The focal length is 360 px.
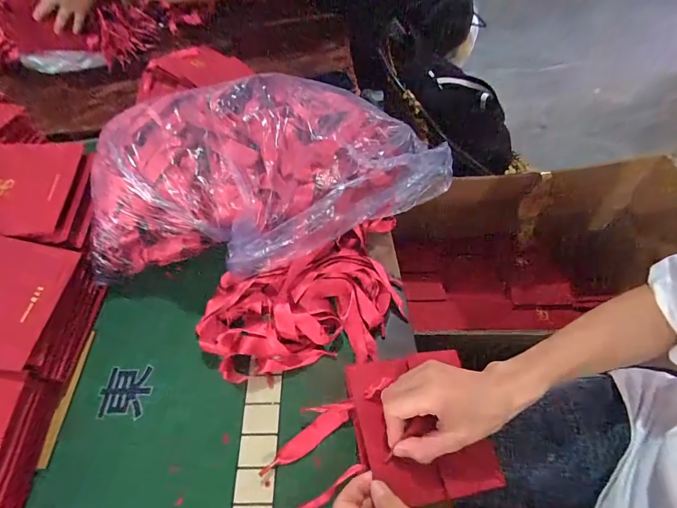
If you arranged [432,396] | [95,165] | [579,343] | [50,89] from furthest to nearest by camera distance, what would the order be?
[50,89], [95,165], [579,343], [432,396]

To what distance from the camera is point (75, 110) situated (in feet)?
2.442

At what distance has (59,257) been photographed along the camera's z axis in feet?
1.368

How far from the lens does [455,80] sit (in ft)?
2.494

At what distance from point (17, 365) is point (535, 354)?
52.9cm

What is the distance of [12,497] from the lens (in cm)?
34.2

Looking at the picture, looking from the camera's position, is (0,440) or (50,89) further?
(50,89)

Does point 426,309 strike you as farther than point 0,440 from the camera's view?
Yes

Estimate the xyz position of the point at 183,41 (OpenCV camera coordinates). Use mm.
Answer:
(-388, -532, 902)

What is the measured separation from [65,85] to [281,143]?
2.289 feet

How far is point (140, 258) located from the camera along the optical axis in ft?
1.527

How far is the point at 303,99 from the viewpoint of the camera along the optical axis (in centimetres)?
41.9

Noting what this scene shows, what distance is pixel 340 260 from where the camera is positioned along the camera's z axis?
451mm

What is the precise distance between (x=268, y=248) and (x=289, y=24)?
26.12 inches

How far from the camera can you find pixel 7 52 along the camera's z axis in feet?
2.592

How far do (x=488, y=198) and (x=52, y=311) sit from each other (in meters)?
0.719

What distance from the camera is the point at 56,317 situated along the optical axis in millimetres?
409

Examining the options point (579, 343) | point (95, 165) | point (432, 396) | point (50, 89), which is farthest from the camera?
point (50, 89)

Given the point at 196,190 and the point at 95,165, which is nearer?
the point at 196,190

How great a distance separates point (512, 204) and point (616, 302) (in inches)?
14.88

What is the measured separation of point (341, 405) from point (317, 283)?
14.3cm

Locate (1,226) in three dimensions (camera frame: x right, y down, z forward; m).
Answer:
(-0.401, -0.033, 0.429)

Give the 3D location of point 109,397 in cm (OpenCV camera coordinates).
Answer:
(-26.2, 16.4, 41.2)
